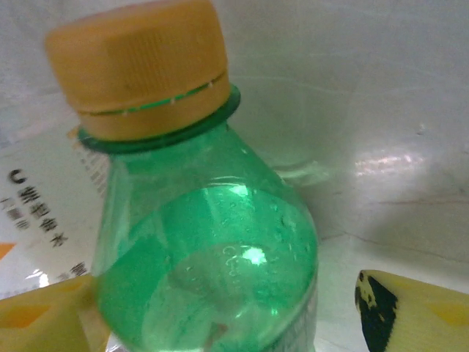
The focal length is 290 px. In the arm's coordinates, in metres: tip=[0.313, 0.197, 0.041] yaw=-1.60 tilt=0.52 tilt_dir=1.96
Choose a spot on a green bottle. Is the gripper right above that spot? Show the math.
Green bottle: pixel (212, 249)
Where the gripper would land: (235, 285)
Offset right in the picture ≈ -0.006 m
Offset up in the picture ≈ 0.019 m
Picture right, in the arm's axes = (cos(yaw), sin(yaw)) = (cos(-1.60), sin(-1.60)) = (-0.029, -1.000)
Picture up, in the arm's axes = (-sin(yaw), cos(yaw)) = (1.000, -0.029)
Move = offset right × picture right + offset up × picture up = -0.006 × (-0.029, -1.000) + 0.019 × (1.000, -0.029) = (0.019, 0.005) m
Goal = tip + move = (0.313, 0.197) + (0.019, 0.005) = (0.332, 0.202) m
Length of the move = √(0.019² + 0.005²) = 0.01965 m
Lined up (within 0.02 m)? 0.01965 < 0.02, so yes
